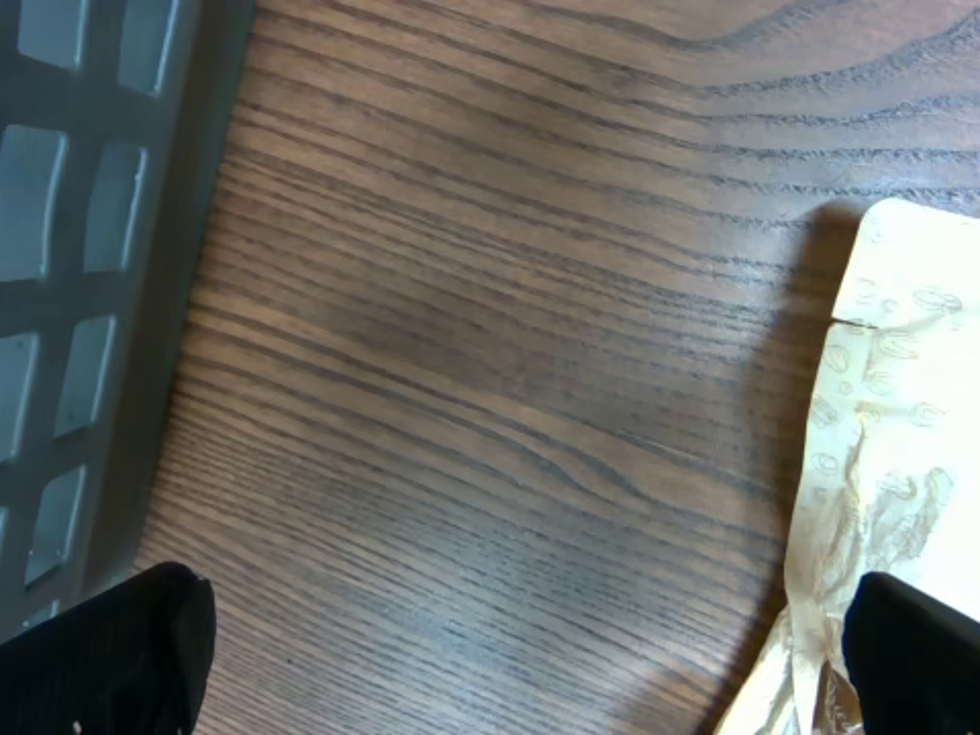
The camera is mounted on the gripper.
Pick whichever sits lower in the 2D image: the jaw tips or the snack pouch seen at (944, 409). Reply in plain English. The jaw tips are lower in the 2D image.
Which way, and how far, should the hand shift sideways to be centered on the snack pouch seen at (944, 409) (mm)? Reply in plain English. Measured left/right from the fingertips, the snack pouch seen at (944, 409) sits 82 mm right.
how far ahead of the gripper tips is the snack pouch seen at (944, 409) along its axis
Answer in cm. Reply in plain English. The axial distance from the jaws to the snack pouch seen at (944, 409) is 3.9 cm.
